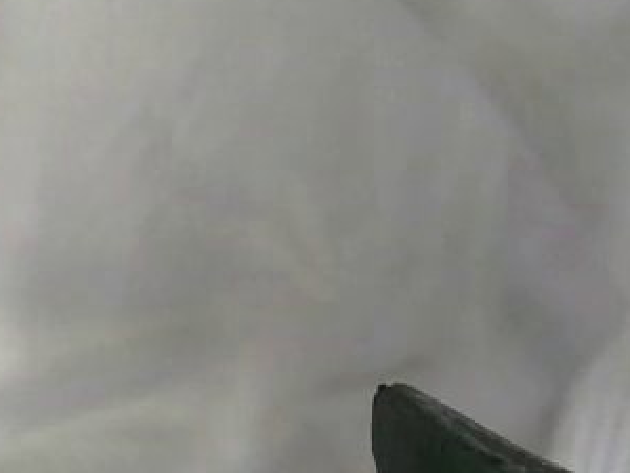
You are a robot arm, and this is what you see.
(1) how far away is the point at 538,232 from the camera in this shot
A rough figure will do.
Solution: 19cm
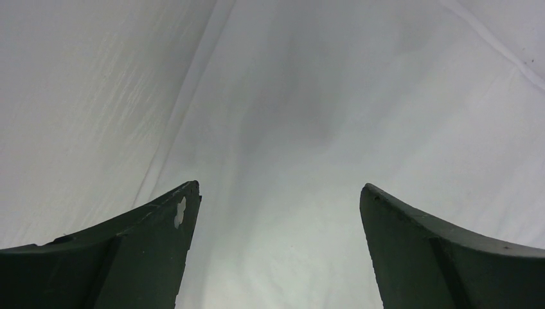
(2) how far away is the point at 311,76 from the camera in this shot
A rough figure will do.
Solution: 16cm
